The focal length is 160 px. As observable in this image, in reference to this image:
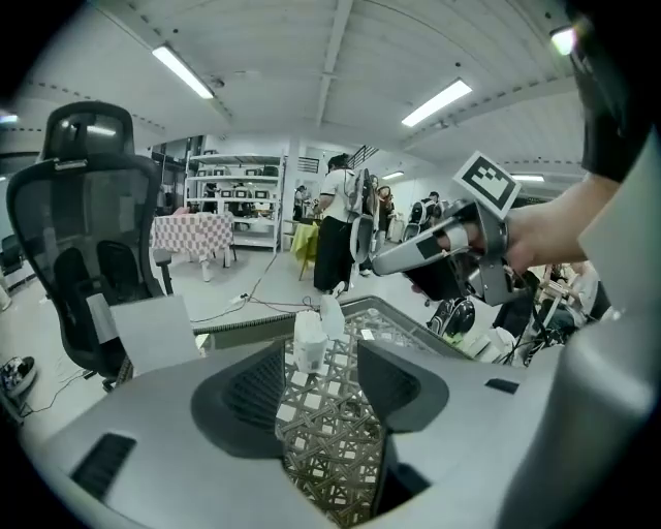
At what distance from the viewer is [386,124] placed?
2378 millimetres

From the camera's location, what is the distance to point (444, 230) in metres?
0.131

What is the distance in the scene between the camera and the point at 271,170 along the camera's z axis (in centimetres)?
261.1

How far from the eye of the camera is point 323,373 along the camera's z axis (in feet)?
0.741

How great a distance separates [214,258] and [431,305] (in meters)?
3.350

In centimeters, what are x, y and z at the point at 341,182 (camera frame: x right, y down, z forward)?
(12.5, -72.1, 127.7)

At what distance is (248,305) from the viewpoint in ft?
4.394

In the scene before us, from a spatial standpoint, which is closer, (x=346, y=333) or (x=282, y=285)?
(x=346, y=333)

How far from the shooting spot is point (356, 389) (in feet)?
0.667

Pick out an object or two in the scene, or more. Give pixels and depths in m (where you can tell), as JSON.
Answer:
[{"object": "white card", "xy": [155, 332]}, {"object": "black office chair", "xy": [89, 239]}, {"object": "container", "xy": [307, 342], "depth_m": 0.196}]

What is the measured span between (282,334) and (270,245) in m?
2.859

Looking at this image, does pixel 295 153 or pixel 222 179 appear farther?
pixel 295 153

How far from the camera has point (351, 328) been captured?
339mm

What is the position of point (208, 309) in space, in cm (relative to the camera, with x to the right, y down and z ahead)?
(-107.1, 41.2, 117.0)

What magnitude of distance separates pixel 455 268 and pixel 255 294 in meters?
1.674

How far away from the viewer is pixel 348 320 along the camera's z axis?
36.0 cm

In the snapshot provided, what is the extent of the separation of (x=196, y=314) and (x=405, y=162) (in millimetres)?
5869

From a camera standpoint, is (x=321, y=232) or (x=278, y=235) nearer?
(x=321, y=232)
